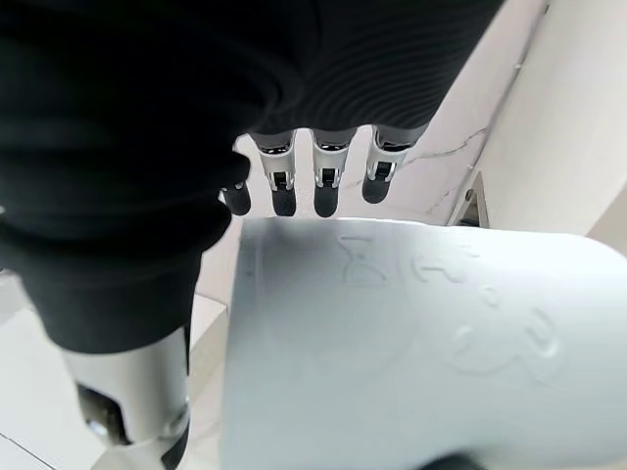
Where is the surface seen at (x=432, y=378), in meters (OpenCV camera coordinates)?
(0.040, 0.038, 0.092)

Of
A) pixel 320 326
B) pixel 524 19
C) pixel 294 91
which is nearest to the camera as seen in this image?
pixel 294 91

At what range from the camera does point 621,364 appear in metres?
0.09

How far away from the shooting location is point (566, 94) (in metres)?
0.39

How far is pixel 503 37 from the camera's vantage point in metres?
0.61

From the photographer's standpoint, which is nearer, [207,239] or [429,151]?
[207,239]

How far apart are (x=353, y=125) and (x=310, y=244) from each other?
42 mm

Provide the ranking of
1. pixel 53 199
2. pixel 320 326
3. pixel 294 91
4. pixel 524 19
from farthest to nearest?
pixel 524 19, pixel 320 326, pixel 294 91, pixel 53 199

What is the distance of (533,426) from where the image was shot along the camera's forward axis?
0.09 meters

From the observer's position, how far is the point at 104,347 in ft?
0.22

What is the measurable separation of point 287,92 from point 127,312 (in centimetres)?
5.9

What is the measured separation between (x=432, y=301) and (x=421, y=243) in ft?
0.07

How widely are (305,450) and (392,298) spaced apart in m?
0.05

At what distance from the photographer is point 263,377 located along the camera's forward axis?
0.09 meters

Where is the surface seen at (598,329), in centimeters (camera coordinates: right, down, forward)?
(9.0, 2.3, 9.2)

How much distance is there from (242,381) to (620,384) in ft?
0.36

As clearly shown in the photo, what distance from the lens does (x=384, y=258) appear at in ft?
0.36

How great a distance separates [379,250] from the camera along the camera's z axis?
113 millimetres

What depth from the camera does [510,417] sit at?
8.8cm

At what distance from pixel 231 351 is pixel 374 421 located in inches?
1.78

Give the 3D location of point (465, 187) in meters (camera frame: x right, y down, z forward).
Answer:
(0.425, -0.164, 0.790)

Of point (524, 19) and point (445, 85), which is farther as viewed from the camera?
point (524, 19)
